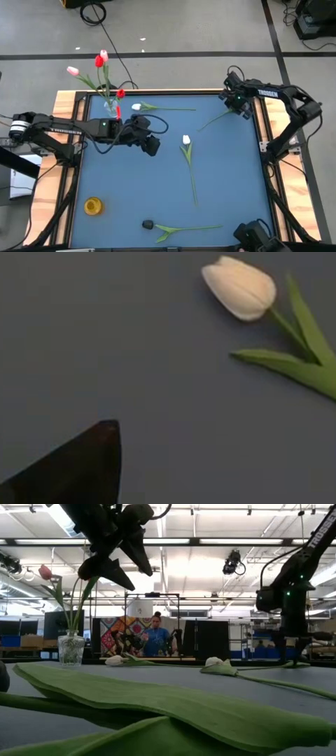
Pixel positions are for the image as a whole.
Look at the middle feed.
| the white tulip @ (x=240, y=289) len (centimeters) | 4.7 |
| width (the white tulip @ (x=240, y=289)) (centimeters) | 3.2 |
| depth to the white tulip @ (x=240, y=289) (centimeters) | 30.1 |
